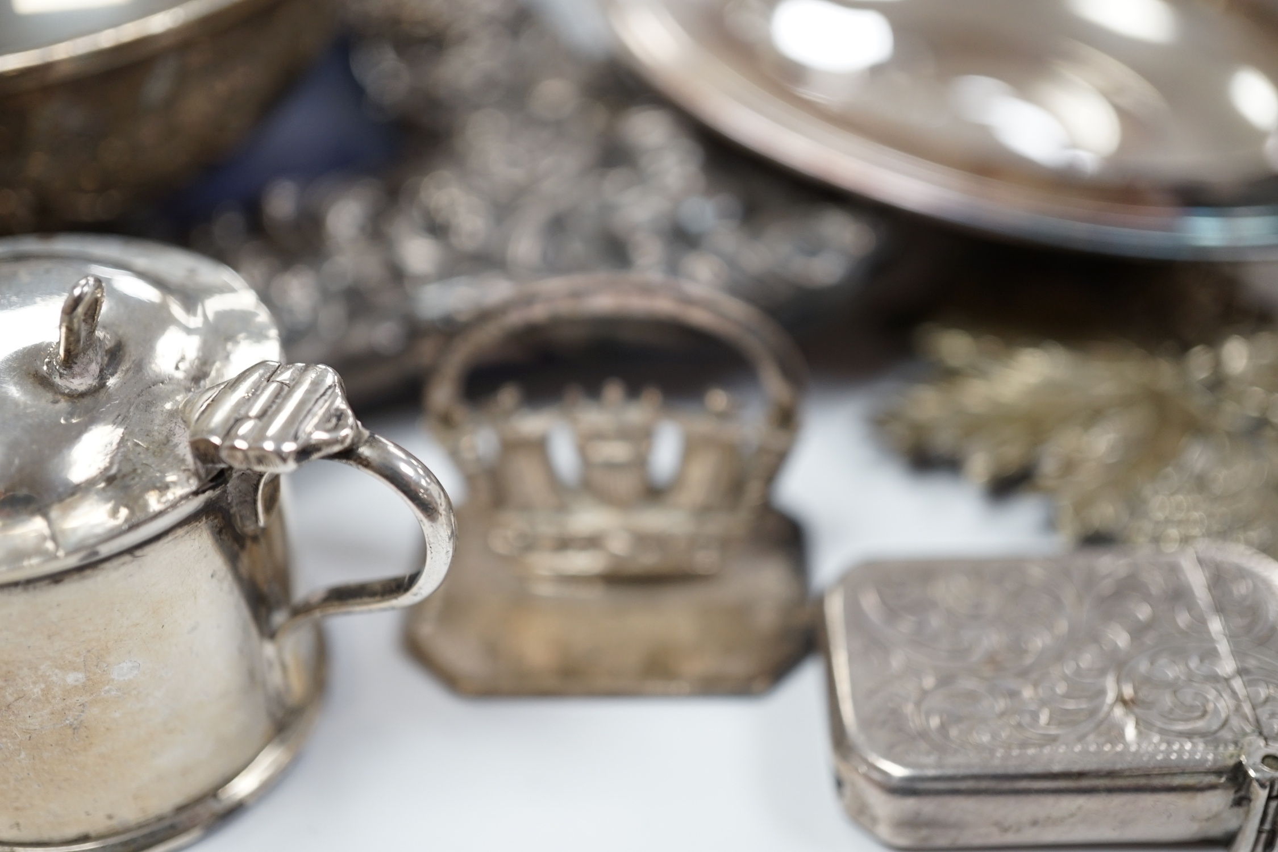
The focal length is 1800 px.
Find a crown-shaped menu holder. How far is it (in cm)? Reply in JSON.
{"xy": [619, 524], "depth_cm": 17.1}
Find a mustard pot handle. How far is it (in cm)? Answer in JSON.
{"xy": [306, 433], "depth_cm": 13.1}
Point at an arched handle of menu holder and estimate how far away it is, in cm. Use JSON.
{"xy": [634, 308], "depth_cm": 16.3}
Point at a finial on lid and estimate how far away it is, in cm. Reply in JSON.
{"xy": [79, 339], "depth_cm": 13.4}
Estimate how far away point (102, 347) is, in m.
0.136
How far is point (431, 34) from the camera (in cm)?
22.0
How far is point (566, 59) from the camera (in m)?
0.221
